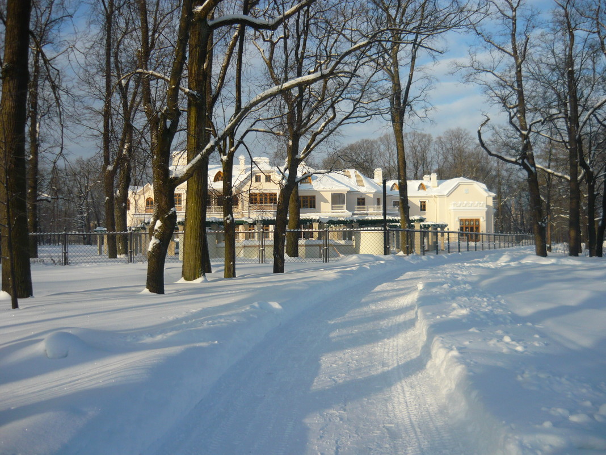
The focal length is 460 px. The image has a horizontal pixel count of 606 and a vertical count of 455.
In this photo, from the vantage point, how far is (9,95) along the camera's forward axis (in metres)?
8.33

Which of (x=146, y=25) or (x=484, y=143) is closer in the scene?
(x=146, y=25)

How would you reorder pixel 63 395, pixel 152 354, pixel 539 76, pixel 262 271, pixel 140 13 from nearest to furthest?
1. pixel 63 395
2. pixel 152 354
3. pixel 140 13
4. pixel 262 271
5. pixel 539 76

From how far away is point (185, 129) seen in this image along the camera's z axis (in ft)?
39.9

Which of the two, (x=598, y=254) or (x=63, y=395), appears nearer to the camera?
(x=63, y=395)

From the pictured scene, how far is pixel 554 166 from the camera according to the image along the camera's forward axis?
41250mm

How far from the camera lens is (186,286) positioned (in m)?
11.5

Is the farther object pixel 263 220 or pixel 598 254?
pixel 263 220

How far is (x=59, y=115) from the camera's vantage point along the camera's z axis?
30.9 feet

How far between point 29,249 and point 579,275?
43.8 feet

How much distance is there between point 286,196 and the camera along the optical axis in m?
15.3

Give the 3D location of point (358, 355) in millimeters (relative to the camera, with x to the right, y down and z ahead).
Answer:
(718, 1648, 5914)

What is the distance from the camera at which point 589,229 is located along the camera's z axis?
2594 centimetres

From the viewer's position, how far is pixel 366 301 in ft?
33.5

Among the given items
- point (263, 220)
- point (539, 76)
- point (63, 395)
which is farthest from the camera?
point (263, 220)

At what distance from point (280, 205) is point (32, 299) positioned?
818cm

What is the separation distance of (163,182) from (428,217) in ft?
183

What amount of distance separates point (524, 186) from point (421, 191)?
1688 centimetres

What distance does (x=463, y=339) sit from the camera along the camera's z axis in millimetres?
5941

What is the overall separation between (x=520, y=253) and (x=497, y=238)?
2575cm

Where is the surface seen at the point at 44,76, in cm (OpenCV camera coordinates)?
(-543, -317, 966)

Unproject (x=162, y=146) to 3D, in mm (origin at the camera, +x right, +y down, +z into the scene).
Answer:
(-2952, -1694, 9672)

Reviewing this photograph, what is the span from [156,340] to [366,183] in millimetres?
52771
